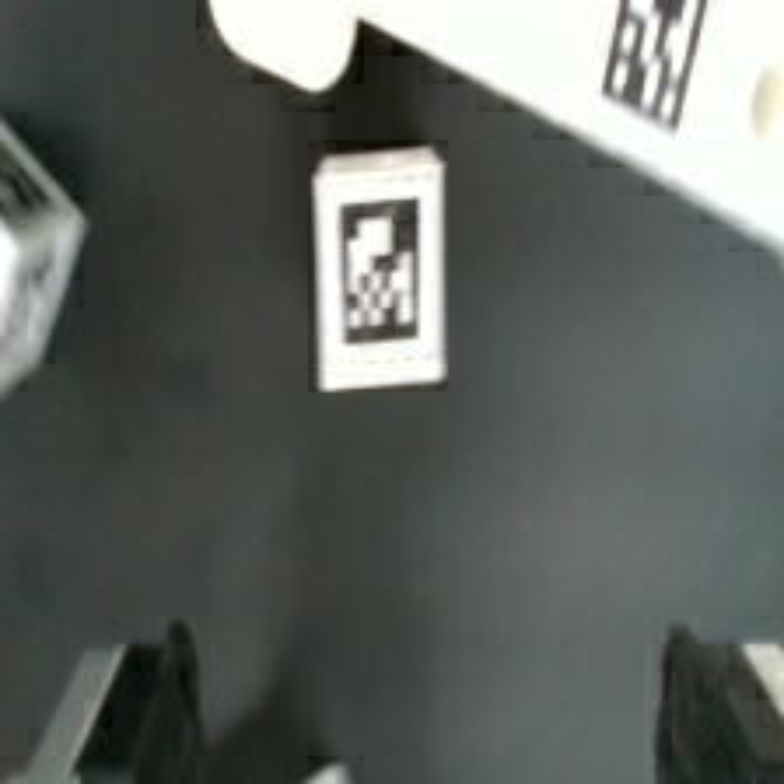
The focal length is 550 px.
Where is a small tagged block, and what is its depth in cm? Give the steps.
Pixel: (379, 215)
Opposite edges: (315, 270), (441, 268)
Size in the image = √((441 − 315)² + (270 − 268)²) = 126 px
Physical size ≈ 3.1 cm
Distance = focal length × physical size ÷ size in the image = 550 × 3.1 ÷ 126 = 13.5 cm
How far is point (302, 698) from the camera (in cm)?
18.9
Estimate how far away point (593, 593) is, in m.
0.187
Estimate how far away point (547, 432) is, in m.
0.176
